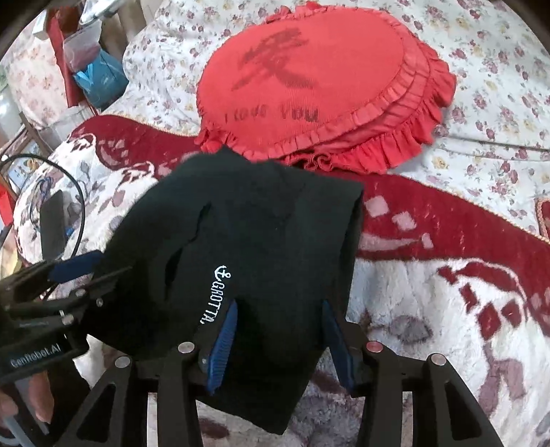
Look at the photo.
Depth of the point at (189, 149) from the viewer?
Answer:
approximately 34.1 cm
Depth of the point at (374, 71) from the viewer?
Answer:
approximately 20.6 cm
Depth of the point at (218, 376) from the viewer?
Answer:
approximately 6.7 cm
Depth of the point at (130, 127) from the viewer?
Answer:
approximately 42.1 cm
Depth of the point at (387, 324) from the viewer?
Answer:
approximately 12.4 cm
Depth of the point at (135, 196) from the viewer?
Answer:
approximately 28.0 cm
